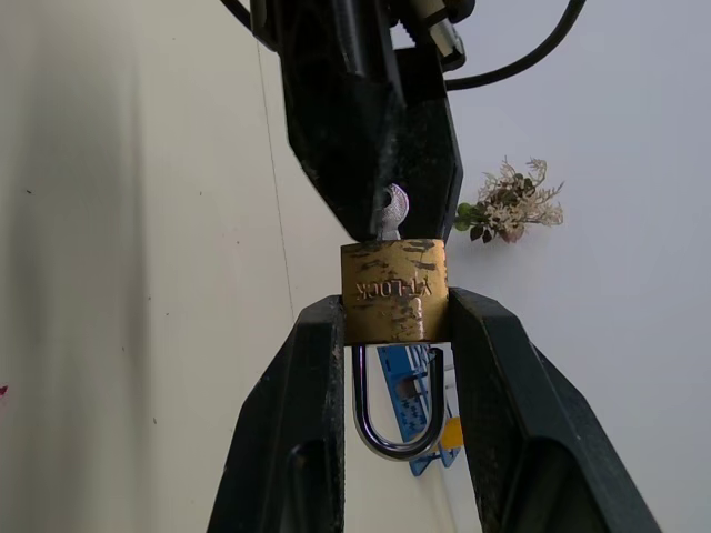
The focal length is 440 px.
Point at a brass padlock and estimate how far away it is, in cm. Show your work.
Location: (393, 291)
Endpoints: (341, 294), (448, 290)
Span in the image = sqrt((448 - 341)^2 + (294 - 290)^2) = 107 px
True span ≈ 2.4 cm
Depth = focal length * true span / span in the image = 440 * 2.4 / 107 = 9.9 cm
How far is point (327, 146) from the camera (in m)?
0.098
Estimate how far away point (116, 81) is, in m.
0.260
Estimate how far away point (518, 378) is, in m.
0.066
